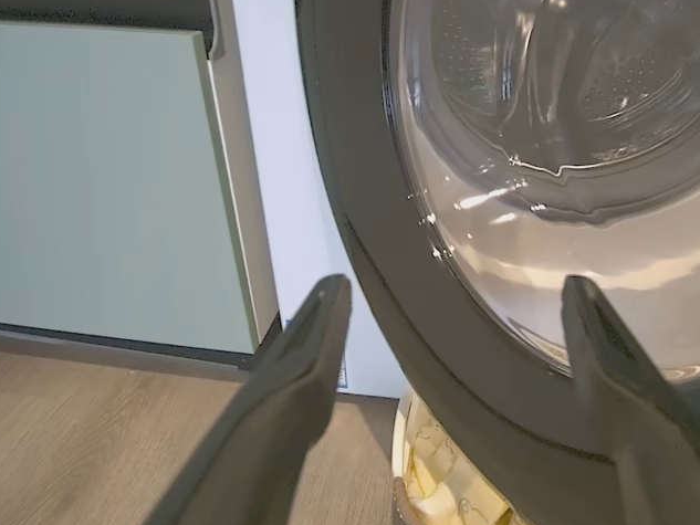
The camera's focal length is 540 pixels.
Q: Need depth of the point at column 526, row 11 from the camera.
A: Around 39.0 centimeters.
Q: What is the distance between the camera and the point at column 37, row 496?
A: The depth is 70.0 centimeters.
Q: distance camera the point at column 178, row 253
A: It's about 62.9 centimeters away.
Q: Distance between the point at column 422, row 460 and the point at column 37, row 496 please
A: Close to 46.3 centimeters.
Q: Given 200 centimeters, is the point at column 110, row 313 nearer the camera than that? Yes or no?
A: yes
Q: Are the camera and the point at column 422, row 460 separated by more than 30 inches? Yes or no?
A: no
